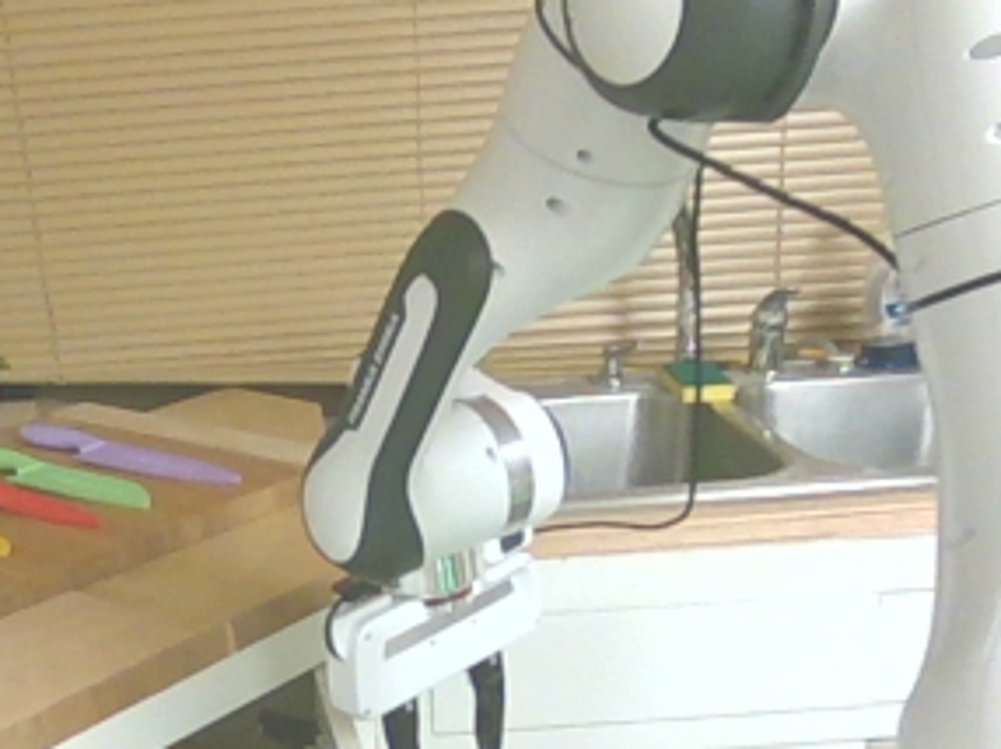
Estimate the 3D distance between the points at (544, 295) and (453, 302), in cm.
4.9
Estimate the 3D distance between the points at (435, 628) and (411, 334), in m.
0.306
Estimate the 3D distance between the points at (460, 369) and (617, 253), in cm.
10.5
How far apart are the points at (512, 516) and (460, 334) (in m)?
0.176
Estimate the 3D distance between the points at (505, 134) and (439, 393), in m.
0.143
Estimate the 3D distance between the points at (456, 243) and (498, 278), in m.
0.029
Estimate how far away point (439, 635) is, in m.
1.029
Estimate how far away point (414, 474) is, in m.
0.831
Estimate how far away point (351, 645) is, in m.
0.978
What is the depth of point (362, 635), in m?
0.979
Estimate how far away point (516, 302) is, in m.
0.747
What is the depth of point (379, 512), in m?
0.839
